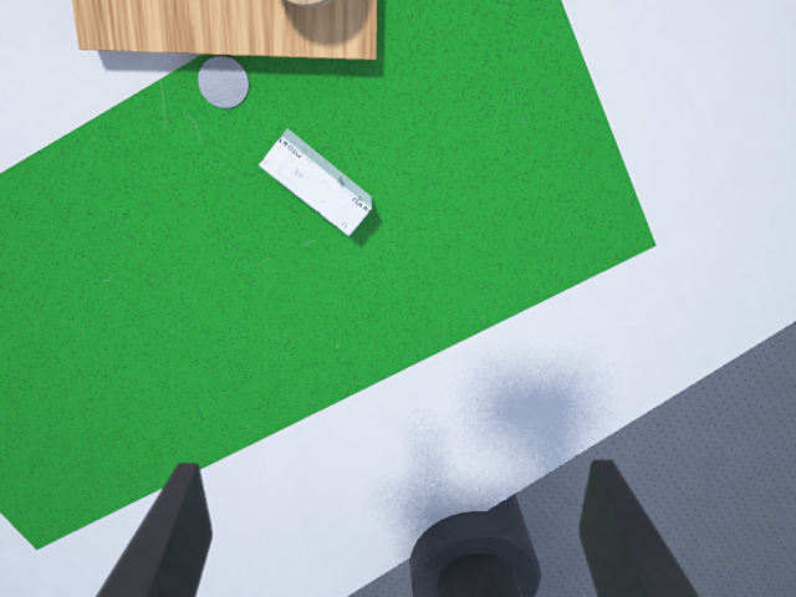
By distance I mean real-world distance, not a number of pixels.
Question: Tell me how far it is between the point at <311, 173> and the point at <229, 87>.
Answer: 2.5 inches

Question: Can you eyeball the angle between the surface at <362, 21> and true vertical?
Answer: 90°

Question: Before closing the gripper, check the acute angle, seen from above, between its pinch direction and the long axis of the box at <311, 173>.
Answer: 41°

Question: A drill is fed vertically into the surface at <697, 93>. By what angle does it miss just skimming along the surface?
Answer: 90°

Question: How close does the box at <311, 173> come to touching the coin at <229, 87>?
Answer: 1.0 inches

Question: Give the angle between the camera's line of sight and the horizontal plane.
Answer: 68°

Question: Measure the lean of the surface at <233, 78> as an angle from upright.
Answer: 90°

